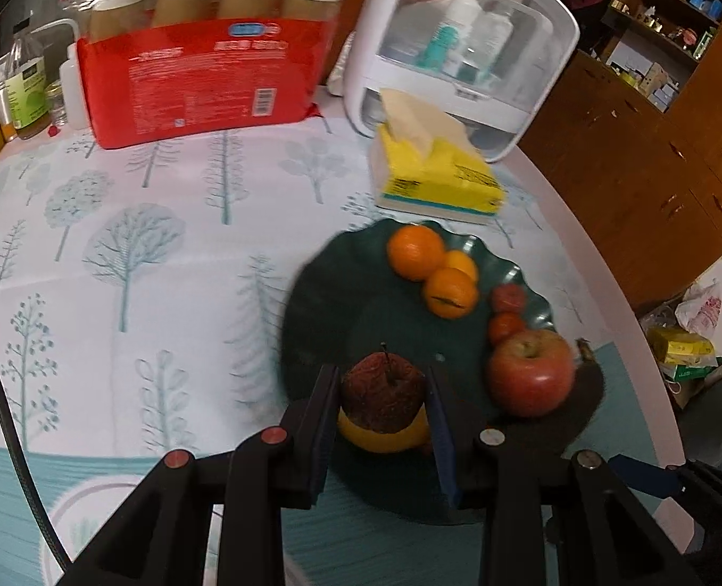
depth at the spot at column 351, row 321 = 9 inches
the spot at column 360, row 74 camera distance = 13 inches
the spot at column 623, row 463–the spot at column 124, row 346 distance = 13 inches
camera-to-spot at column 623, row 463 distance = 5 inches
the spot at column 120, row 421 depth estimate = 6 inches
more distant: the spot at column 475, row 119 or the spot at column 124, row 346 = the spot at column 475, row 119
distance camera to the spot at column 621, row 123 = 44 inches
